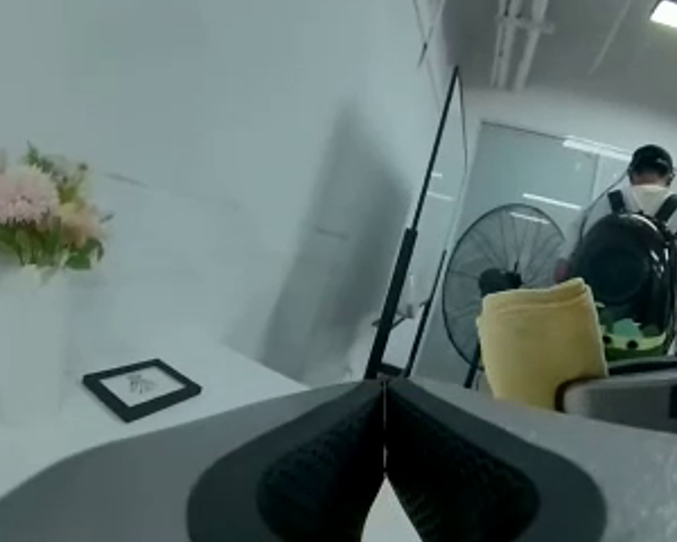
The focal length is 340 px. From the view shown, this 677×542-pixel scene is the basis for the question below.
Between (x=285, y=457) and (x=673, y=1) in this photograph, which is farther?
(x=673, y=1)

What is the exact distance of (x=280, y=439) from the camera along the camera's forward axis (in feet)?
0.259

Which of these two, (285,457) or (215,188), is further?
(215,188)

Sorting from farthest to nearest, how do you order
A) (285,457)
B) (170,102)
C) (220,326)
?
(220,326), (170,102), (285,457)

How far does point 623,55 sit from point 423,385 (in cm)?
378.3

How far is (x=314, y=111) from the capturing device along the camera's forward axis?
2.900 ft

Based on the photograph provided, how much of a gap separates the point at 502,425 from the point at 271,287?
36.67 inches

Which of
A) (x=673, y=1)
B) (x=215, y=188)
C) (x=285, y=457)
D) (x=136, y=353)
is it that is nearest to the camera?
(x=285, y=457)

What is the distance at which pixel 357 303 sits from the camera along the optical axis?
1.779m

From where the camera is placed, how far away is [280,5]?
0.602 meters

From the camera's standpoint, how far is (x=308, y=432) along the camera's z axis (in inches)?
3.29

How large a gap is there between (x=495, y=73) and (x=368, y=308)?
232.6 centimetres

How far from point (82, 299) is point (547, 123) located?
3.372m

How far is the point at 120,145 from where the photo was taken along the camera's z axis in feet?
1.472

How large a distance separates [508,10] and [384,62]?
1379 mm

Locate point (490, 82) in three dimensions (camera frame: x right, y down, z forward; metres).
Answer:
(1.419, -1.750, 2.661)

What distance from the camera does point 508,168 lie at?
8.890ft

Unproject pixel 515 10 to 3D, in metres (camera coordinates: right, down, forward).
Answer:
(1.151, -1.702, 1.635)

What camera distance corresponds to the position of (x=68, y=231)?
1.071 feet

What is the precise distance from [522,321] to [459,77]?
1152mm

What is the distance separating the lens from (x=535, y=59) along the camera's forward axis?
2.492m

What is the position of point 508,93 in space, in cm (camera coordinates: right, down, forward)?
(157.6, -162.2, 262.2)

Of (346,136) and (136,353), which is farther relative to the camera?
(346,136)
